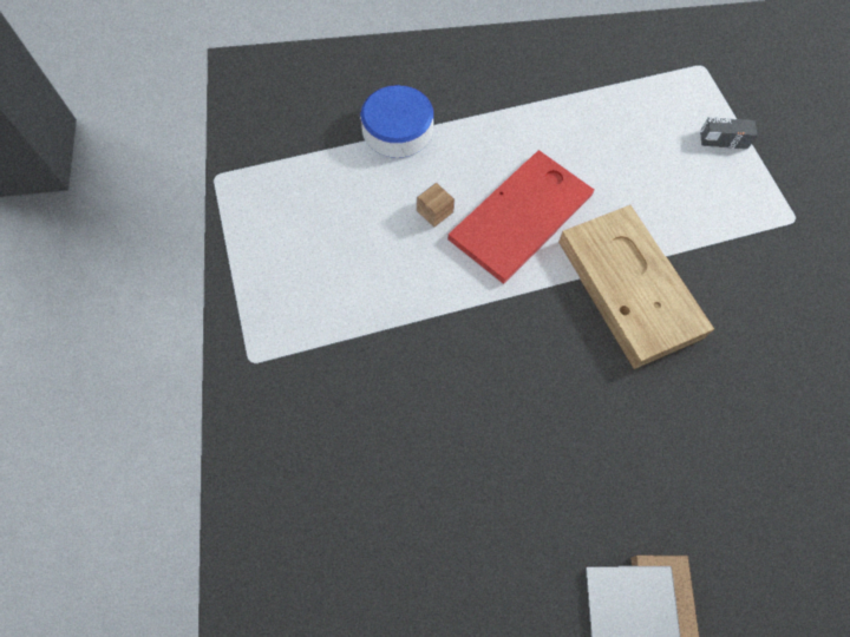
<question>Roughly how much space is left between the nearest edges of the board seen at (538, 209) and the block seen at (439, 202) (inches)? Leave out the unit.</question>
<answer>0.7</answer>
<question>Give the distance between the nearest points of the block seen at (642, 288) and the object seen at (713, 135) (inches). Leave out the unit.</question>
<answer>5.6</answer>
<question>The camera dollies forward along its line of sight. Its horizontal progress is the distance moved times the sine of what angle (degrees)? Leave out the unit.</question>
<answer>24</answer>
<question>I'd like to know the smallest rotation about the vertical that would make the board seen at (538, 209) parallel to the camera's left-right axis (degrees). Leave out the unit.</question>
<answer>47</answer>
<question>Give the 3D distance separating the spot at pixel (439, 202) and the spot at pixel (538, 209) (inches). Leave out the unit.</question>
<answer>4.5</answer>
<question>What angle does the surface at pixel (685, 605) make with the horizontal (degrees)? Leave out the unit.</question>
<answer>0</answer>
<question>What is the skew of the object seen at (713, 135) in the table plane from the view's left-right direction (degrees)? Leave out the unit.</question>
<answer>5</answer>
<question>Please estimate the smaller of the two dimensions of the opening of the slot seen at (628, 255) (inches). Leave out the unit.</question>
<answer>1.1</answer>
